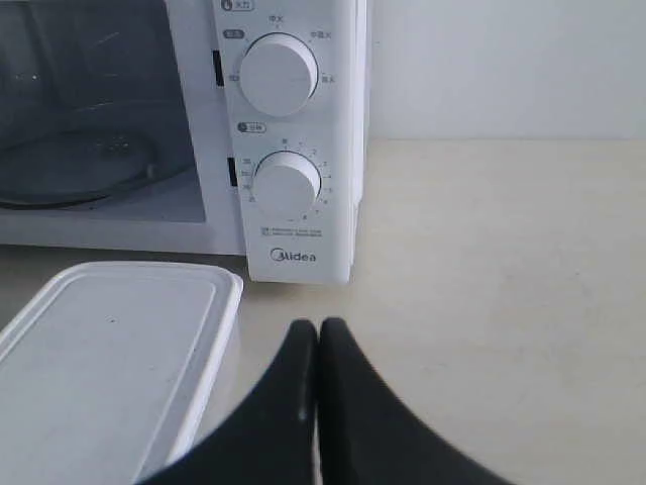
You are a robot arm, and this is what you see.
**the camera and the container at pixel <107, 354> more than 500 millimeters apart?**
no

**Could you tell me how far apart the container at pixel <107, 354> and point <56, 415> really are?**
42 millimeters

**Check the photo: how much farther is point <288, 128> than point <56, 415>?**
63 millimeters

